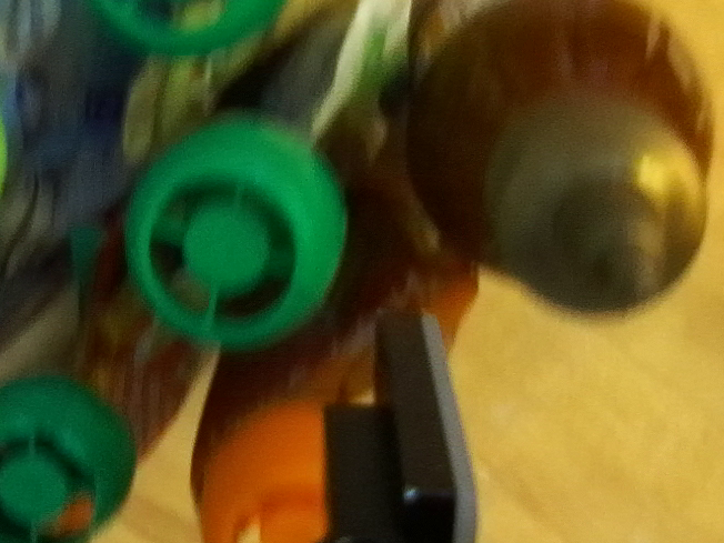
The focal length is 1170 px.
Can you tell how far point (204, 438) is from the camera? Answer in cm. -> It's about 20 cm away.
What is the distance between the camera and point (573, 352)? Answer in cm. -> It's 34 cm away.
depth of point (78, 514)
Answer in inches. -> I'd estimate 8 in.
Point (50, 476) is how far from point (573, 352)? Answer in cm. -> ~19 cm
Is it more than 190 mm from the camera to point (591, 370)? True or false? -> True.
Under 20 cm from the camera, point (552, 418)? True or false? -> False.
